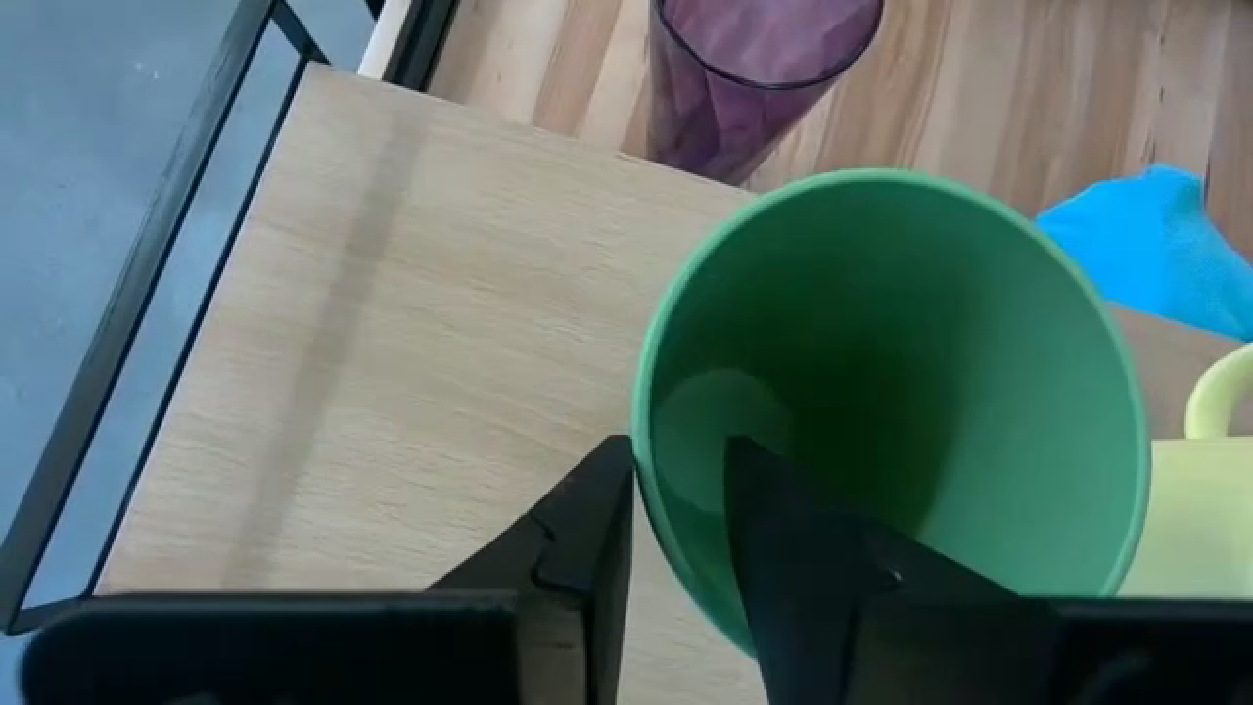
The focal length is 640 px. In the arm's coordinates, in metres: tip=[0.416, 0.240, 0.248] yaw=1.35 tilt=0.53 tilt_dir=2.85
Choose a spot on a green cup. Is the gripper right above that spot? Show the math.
Green cup: pixel (885, 335)
Where the gripper would land: (650, 474)
Gap right in the picture: about 0.047 m
Gap up in the picture: about 0.029 m
Picture right, in the arm's axes = (cos(yaw), sin(yaw)) = (cos(1.35), sin(1.35)) = (0.219, 0.976)
Picture up, in the arm's axes = (-sin(yaw), cos(yaw)) = (-0.976, 0.219)
Move = gap right * picture right + gap up * picture up = 0.047 * (0.219, 0.976) + 0.029 * (-0.976, 0.219) = (-0.018, 0.052) m
Goal = tip + move = (0.416, 0.240) + (-0.018, 0.052) = (0.398, 0.292) m
Length of the move = sqrt((-0.018)^2 + 0.052^2) = 0.055 m
Lined up (within 0.02 m)? 0.055 >= 0.02, so no
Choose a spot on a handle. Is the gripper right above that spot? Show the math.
Handle: pixel (1210, 410)
Where the gripper would land: (650, 474)
Gap right in the picture: about 0.202 m
Gap up in the picture: about 0.021 m
Picture right, in the arm's axes = (cos(yaw), sin(yaw)) = (cos(1.35), sin(1.35)) = (0.219, 0.976)
Picture up, in the arm's axes = (-sin(yaw), cos(yaw)) = (-0.976, 0.219)
Move = gap right * picture right + gap up * picture up = 0.202 * (0.219, 0.976) + 0.021 * (-0.976, 0.219) = (0.024, 0.202) m
Goal = tip + move = (0.416, 0.240) + (0.024, 0.202) = (0.440, 0.442) m
Length of the move = sqrt(0.024^2 + 0.202^2) = 0.203 m
Lined up (within 0.02 m)? 0.203 >= 0.02, so no
